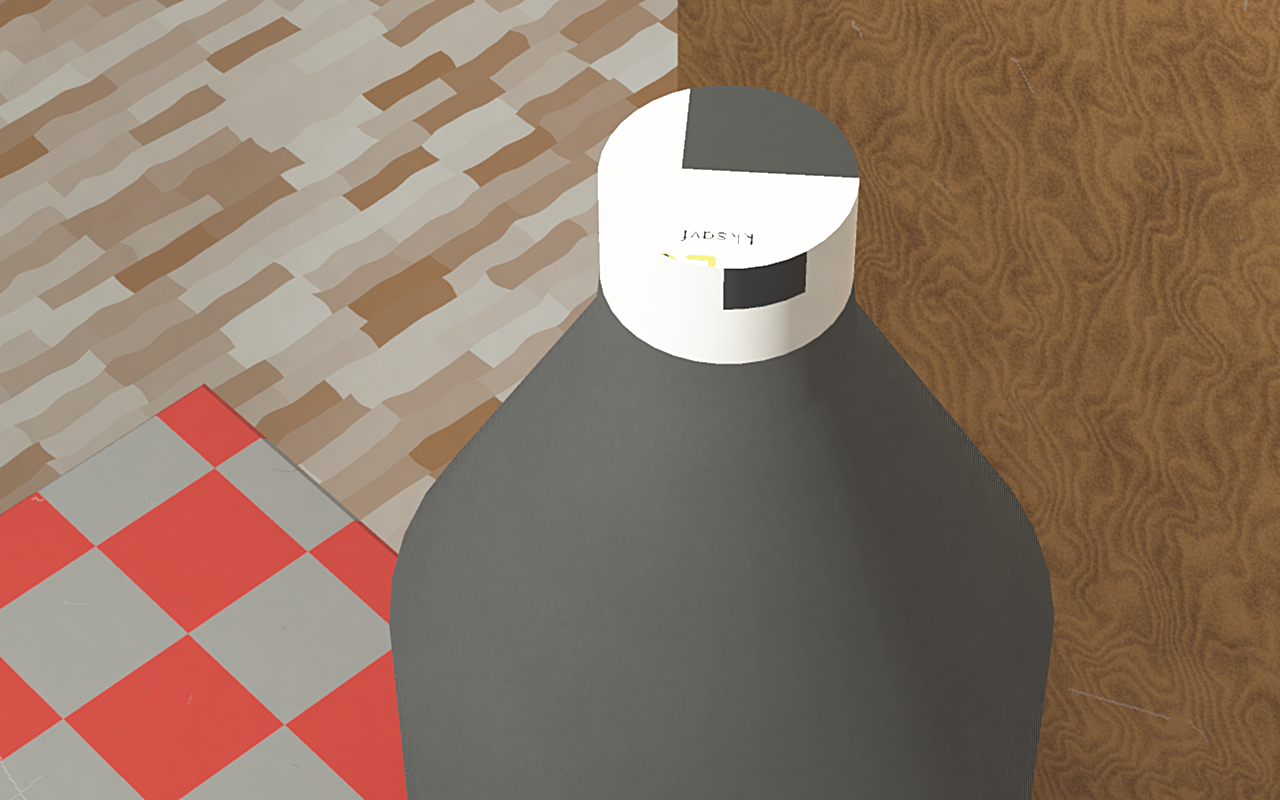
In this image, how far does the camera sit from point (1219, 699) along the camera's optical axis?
83.1 centimetres

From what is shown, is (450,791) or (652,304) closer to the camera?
(652,304)

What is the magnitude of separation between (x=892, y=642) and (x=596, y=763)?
39 mm

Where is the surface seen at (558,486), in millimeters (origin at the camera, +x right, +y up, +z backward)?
(-10, -11, -405)

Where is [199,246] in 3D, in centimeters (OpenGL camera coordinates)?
(-27.3, 9.5, -206.2)

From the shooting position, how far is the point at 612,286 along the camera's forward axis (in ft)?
1.271

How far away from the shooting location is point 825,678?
405 mm

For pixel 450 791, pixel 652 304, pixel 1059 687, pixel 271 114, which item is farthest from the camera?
pixel 271 114

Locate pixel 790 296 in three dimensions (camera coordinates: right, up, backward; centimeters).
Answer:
(1.7, 1.2, -37.9)

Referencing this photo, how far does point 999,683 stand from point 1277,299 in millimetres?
325

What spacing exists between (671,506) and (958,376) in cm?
45.5

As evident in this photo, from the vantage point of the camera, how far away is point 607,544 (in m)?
0.401

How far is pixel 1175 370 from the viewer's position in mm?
772

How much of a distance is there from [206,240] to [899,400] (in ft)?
5.534

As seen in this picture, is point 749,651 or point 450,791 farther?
point 450,791

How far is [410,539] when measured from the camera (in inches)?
17.48

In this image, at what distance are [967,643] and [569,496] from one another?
0.055 meters

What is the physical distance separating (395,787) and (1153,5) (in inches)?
9.09

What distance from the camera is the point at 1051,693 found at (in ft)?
2.926

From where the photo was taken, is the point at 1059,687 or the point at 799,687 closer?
the point at 799,687

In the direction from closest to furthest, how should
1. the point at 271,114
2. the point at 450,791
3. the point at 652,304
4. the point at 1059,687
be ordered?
the point at 652,304
the point at 450,791
the point at 1059,687
the point at 271,114

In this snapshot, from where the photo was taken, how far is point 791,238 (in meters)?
0.376

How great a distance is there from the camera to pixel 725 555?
397 millimetres
